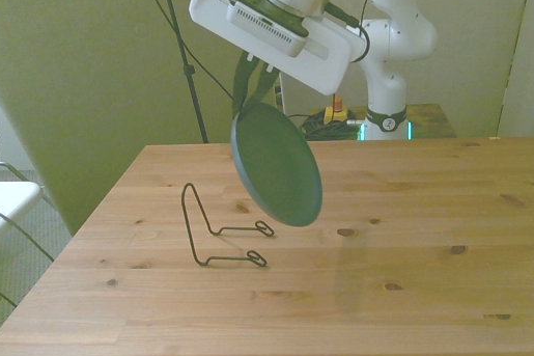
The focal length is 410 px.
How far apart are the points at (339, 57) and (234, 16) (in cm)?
13.2
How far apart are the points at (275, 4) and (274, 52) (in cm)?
5.8
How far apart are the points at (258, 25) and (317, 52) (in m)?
0.076
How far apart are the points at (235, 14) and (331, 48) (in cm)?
11.8
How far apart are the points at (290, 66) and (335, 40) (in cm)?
6.4
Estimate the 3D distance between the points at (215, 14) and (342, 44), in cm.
15.5
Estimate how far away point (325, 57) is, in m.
0.483
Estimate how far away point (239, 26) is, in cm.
48.1
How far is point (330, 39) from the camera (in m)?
0.471
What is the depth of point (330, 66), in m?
0.488
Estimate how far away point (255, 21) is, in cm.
47.5
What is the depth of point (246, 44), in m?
0.491
